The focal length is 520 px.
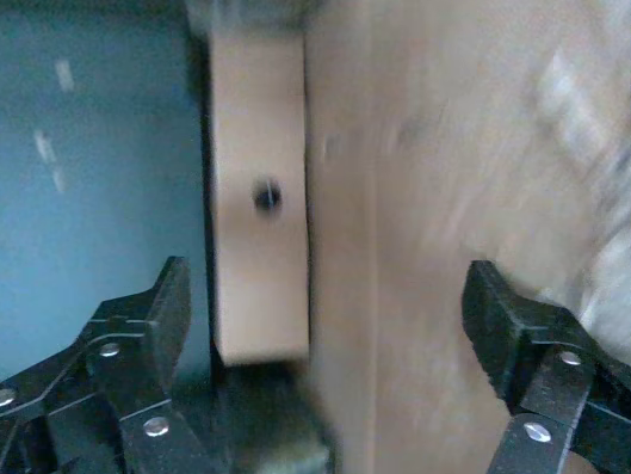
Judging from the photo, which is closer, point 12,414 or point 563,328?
point 12,414

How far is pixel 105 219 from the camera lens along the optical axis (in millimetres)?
297

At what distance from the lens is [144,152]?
0.30 m

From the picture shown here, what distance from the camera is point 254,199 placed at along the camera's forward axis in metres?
0.28

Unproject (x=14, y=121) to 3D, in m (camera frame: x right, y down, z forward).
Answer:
(-0.165, -0.063, 0.280)

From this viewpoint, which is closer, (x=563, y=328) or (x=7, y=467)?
(x=7, y=467)

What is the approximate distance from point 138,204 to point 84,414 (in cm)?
21.8

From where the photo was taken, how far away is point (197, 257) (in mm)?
312

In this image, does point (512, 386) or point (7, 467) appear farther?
point (512, 386)

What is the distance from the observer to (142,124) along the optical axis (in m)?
0.30

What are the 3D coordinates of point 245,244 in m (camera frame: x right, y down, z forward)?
(-0.038, 0.004, 0.282)

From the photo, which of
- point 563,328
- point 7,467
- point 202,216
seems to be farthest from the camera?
point 202,216

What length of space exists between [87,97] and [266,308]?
0.506 ft

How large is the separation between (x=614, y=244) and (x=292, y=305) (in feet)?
0.62

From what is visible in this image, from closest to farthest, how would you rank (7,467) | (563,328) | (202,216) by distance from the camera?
1. (7,467)
2. (563,328)
3. (202,216)

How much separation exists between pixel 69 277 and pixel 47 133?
0.08 meters

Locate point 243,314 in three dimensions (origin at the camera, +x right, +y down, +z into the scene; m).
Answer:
(-0.040, 0.043, 0.285)

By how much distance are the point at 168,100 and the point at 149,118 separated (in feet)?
0.05

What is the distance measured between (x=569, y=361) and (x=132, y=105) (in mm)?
263

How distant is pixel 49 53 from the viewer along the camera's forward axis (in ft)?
0.91

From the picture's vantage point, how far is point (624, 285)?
0.12 meters

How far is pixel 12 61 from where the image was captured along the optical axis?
274 mm

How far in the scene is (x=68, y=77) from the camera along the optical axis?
283 millimetres
